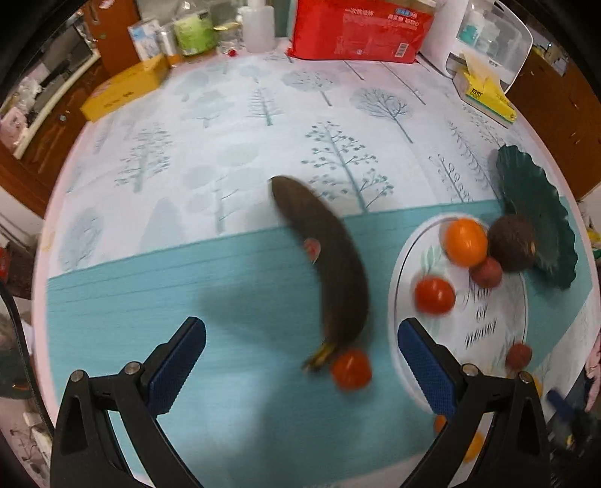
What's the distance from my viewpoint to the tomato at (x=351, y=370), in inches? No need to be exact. Roughly 5 inches
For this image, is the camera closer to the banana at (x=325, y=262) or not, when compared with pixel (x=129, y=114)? Yep
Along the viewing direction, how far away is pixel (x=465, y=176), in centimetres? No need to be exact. Roughly 22 centimetres
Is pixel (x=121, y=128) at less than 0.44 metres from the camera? Yep
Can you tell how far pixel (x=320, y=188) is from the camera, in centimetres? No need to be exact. Roughly 20 centimetres
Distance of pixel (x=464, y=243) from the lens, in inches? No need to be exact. Roughly 6 inches
